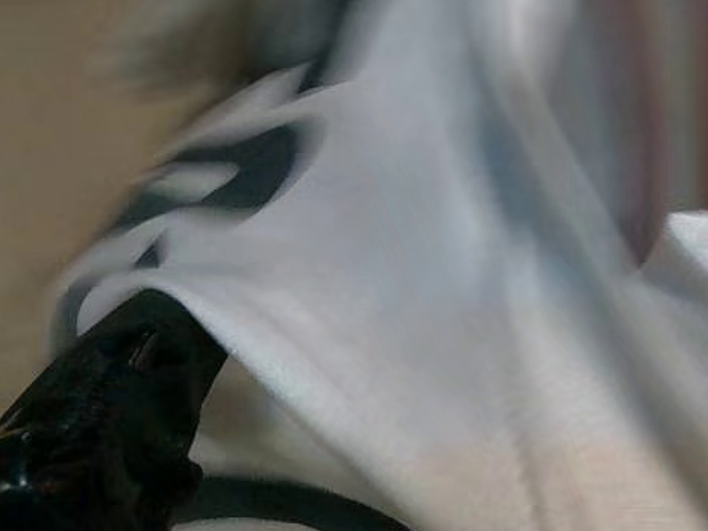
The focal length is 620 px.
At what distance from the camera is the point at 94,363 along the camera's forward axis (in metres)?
0.08

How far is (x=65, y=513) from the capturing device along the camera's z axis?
0.213ft

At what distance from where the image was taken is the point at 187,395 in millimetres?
83

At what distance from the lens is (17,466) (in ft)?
0.22

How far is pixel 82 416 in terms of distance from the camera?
0.235ft

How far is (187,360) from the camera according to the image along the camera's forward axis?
8.4 centimetres

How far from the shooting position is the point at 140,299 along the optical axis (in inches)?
3.50
